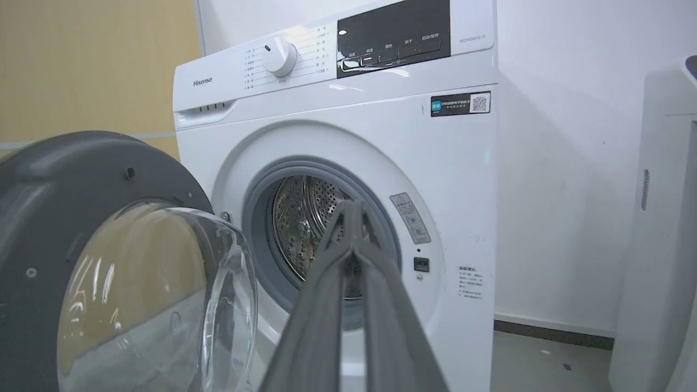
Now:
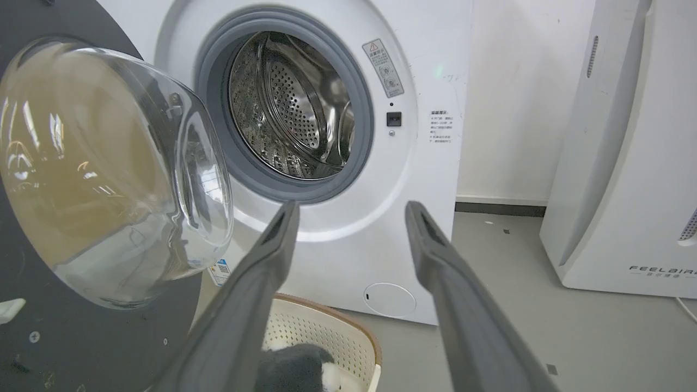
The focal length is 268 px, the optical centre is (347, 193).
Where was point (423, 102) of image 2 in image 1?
[450, 257]
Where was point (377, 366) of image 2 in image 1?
out of view
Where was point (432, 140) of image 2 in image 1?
[461, 294]
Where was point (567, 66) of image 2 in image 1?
[619, 187]
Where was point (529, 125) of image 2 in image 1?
[583, 245]
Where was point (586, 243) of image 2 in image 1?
out of view
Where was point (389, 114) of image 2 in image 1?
[416, 259]
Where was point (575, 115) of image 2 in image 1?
[635, 248]
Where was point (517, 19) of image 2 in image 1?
[557, 141]
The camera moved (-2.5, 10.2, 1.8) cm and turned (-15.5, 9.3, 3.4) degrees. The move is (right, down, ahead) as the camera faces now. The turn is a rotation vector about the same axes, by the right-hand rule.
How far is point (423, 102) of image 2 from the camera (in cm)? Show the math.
Same point in image 1: (450, 257)
Lens distortion: small
With the camera's turn undone = (450, 257) rotated by (15.5, -9.3, -3.4) degrees = (402, 177)
Parallax in y = 177 - 102 = 75 px
Pixels from centre = 177 - 193 = -16 px
Depth = (focal length * move down - pixels from centre * move ahead) / parallax = (268 * 10.2 - (-16) * 1.8) / 75 = (2733.6 - (-28.8)) / 75 = 2762.4 / 75 = 36.8 cm
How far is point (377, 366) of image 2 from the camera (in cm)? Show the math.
Same point in image 1: out of view, so can't triangulate
Depth ≈ 39.6 cm
